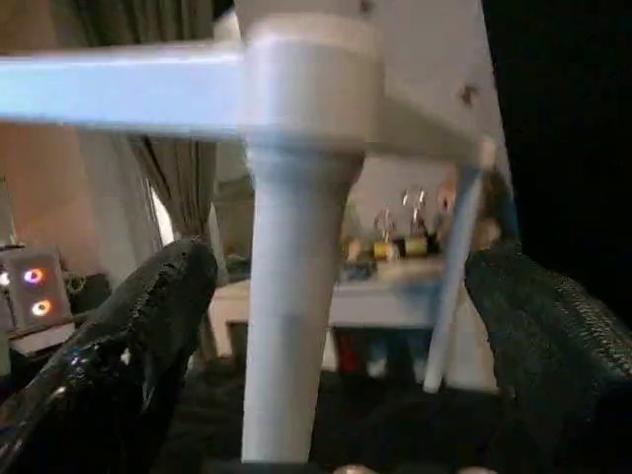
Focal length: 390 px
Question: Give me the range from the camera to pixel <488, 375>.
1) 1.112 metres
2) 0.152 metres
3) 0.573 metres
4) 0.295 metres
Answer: 3) 0.573 metres

